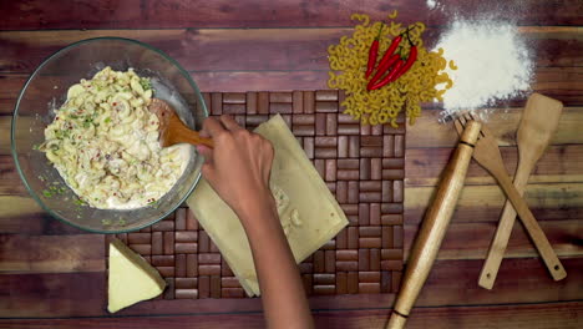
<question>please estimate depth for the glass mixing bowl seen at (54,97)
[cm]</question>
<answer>Close to 111.9 centimeters.</answer>
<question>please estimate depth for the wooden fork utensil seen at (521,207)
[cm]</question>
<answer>Close to 120.6 centimeters.</answer>
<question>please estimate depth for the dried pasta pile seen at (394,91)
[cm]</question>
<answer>Close to 118.9 centimeters.</answer>
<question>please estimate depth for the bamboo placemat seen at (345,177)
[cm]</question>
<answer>Close to 118.5 centimeters.</answer>
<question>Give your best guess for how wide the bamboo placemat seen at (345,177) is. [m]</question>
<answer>Around 0.407 meters, I'd say.</answer>
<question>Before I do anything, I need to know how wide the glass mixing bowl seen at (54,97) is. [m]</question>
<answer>Close to 0.273 meters.</answer>
